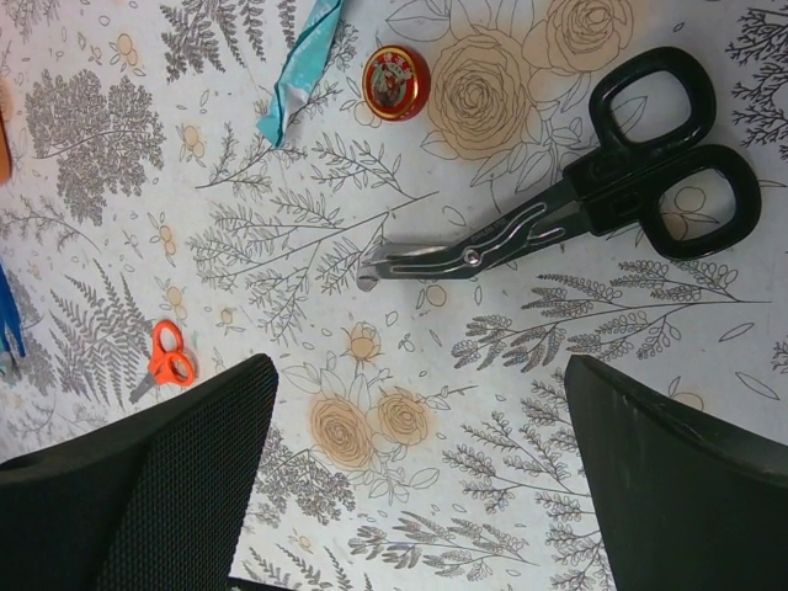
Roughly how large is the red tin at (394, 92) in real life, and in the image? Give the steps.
Actual span: about 2.5 cm
Edge pixels: (394, 46), (394, 120)
Apparent span = 120 - 46 = 74 px
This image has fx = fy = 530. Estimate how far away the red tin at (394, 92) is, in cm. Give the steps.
Depth = focal length * actual span / apparent span = 530 * 2.5 / 74 = 17.9 cm
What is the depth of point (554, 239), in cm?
18.3
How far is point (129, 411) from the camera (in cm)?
37.0
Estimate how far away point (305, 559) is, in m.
0.317
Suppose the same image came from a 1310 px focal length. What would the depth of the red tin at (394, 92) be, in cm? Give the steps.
Depth = focal length * actual span / apparent span = 1310 * 2.5 / 74 = 44.3 cm
